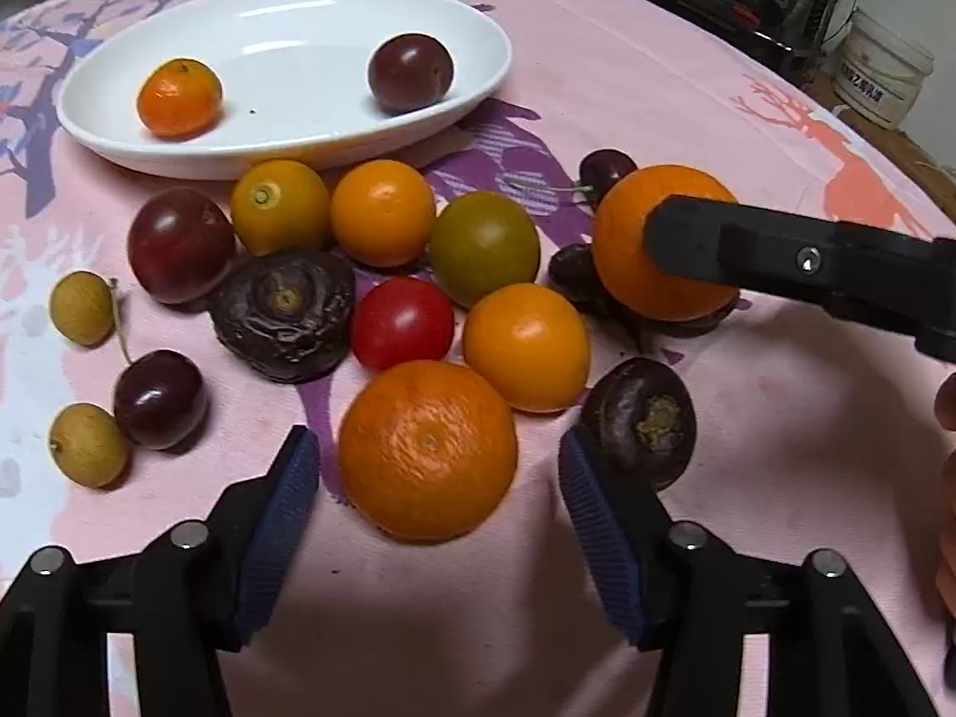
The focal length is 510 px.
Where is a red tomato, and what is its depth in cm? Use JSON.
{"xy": [401, 323], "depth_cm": 13.9}
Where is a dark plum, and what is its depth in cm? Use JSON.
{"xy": [409, 72], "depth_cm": 21.4}
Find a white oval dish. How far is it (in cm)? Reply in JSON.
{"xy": [478, 41], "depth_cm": 27.7}
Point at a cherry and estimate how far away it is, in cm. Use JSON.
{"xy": [162, 400], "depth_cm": 12.2}
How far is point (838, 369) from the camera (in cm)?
16.4
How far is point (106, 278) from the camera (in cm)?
16.8
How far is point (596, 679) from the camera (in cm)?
9.9
